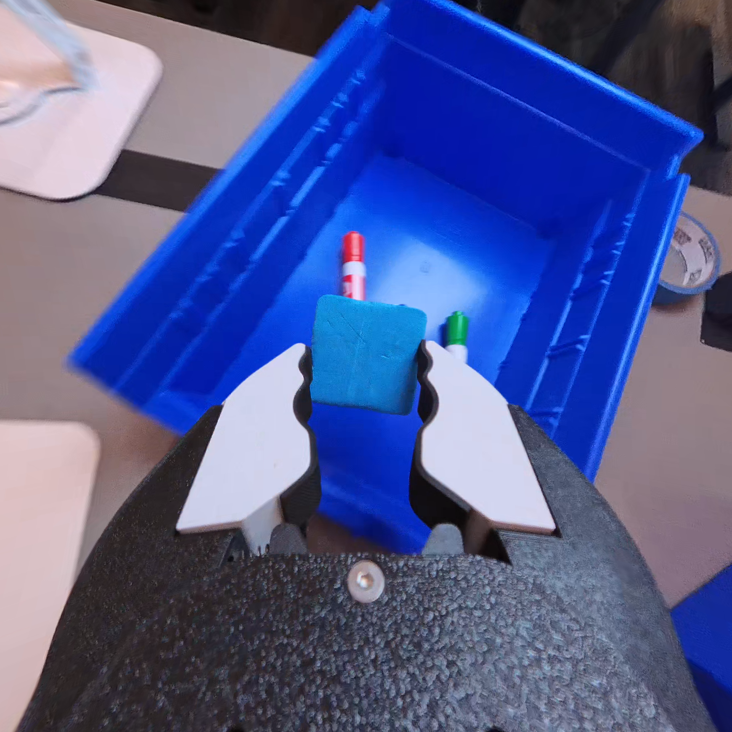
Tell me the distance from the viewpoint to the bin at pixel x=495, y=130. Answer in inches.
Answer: The depth is 8.9 in.
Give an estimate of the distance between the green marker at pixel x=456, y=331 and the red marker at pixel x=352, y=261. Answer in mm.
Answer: 95 mm
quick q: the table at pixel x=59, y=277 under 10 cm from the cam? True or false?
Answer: False.
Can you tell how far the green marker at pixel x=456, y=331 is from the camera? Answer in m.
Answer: Around 0.232 m.
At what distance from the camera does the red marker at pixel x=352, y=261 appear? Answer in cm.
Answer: 23.5 cm, roughly.
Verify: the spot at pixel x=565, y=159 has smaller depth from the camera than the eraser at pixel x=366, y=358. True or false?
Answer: False.
